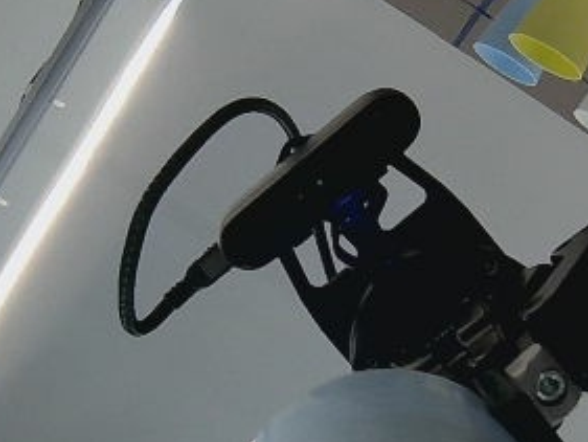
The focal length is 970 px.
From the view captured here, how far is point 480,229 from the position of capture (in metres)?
0.354

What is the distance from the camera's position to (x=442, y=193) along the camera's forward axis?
366mm

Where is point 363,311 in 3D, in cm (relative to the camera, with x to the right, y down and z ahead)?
(2.4, 3.1, 33.0)

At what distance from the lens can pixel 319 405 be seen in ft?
0.653

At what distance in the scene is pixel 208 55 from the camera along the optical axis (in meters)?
2.559

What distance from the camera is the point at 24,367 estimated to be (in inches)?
102.74

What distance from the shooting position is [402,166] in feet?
1.161

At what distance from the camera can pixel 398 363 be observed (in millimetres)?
312

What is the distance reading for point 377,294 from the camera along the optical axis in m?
0.327

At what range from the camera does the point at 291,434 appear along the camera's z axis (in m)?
0.192
